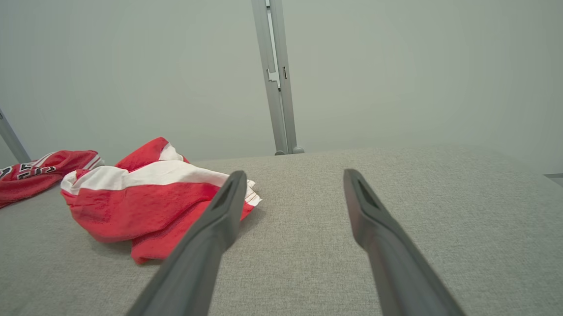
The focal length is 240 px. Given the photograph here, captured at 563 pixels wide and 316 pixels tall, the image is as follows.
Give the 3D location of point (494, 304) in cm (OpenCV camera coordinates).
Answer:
(17.5, 12.1, 18.8)

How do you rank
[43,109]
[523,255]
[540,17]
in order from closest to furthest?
[523,255] < [540,17] < [43,109]

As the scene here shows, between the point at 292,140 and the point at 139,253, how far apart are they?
60.5 cm

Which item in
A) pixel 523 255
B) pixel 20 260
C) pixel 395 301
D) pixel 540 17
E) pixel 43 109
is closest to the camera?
pixel 395 301

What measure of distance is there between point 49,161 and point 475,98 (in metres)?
1.12

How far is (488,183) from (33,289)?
0.58 m

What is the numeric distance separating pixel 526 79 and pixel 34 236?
3.828 feet

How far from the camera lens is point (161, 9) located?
66.2 centimetres

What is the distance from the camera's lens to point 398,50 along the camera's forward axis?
0.67 meters

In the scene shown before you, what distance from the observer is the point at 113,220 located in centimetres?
27.6

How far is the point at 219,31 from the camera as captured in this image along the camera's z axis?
67.7cm

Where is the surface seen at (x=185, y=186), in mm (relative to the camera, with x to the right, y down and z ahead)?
(-111, 34, 283)

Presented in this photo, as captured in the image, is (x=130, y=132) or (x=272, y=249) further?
(x=130, y=132)

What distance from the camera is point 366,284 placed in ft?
0.72

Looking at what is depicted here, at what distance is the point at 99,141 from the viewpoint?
33.78 inches

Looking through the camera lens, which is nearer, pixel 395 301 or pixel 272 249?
pixel 395 301

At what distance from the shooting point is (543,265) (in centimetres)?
21.0

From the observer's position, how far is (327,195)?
341mm

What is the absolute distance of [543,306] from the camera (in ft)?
0.59

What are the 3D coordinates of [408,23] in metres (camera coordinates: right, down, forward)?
(0.341, -0.360, 0.635)

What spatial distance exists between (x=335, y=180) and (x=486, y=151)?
0.29m

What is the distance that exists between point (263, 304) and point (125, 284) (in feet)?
0.49

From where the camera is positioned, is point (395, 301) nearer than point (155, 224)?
Yes
